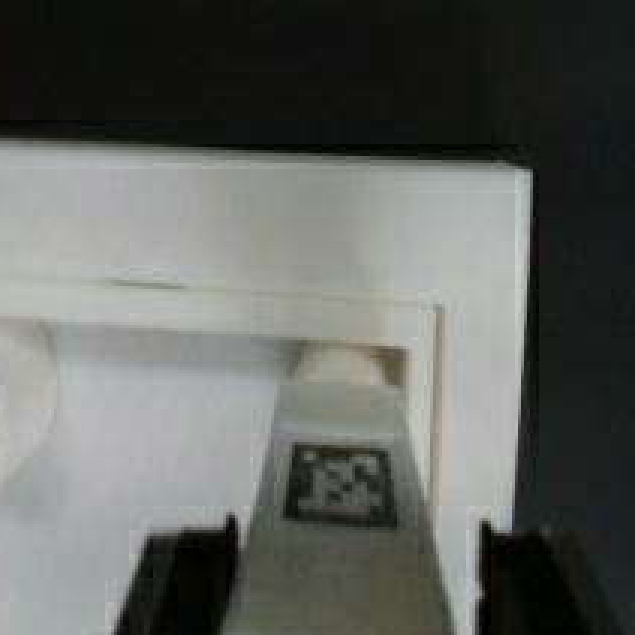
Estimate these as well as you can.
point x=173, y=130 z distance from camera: 15.1 centimeters.
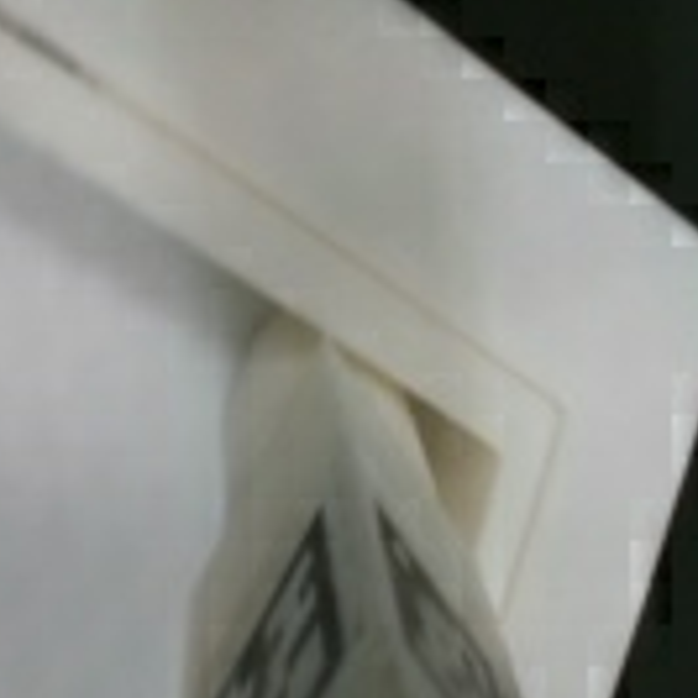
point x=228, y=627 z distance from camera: 9.9 centimeters.
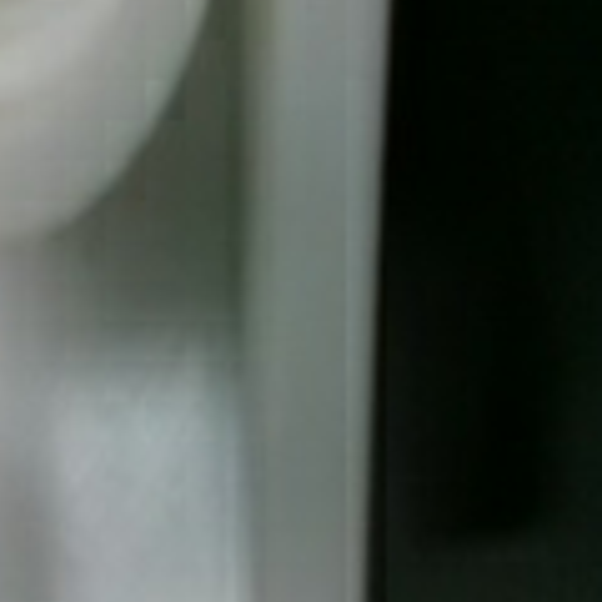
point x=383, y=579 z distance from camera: 10.0 centimeters.
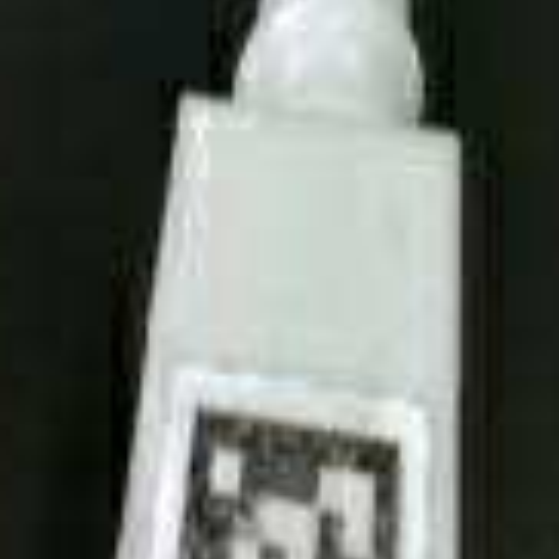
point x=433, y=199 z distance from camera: 10.2 centimeters.
